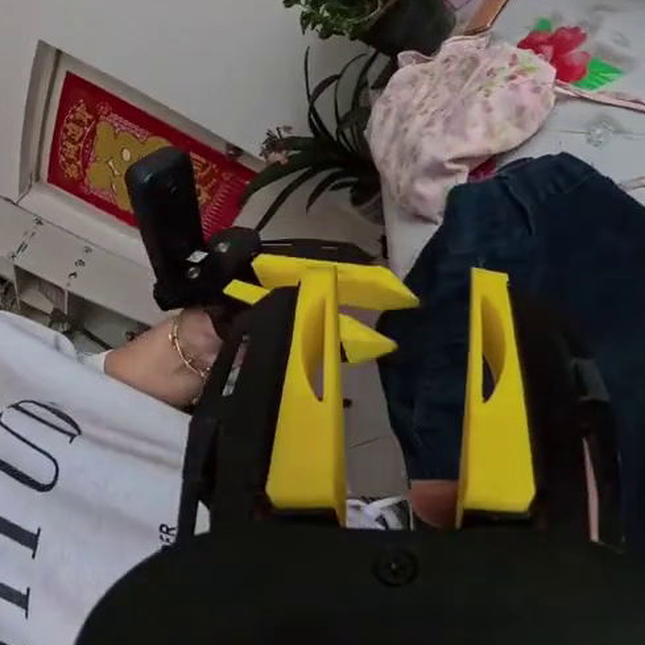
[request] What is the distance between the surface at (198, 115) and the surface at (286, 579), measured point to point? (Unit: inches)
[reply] 61.5 in
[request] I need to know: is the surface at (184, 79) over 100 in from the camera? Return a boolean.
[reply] false
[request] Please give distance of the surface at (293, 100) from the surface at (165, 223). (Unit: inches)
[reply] 48.1 in
